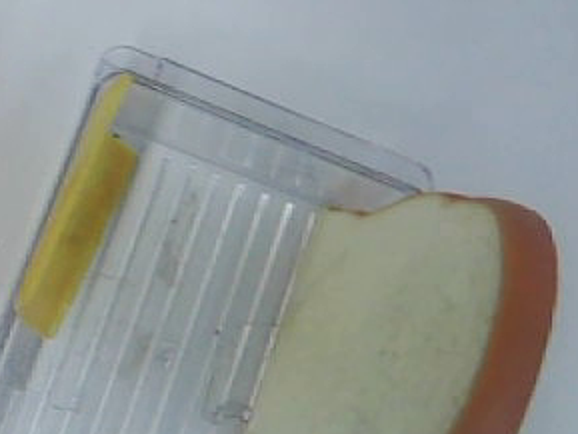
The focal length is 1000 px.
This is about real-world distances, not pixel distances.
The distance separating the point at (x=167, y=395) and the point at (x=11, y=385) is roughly 0.060 m.
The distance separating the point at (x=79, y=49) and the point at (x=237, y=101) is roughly 0.067 m.
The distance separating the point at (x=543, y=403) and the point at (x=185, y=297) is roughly 0.161 m.
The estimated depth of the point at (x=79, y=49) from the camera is 0.391 m.
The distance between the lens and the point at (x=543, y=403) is 0.434 m.
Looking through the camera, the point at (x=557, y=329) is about 0.441 m away.
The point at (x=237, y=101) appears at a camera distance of 0.410 m.
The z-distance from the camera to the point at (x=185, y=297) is 0.392 m.
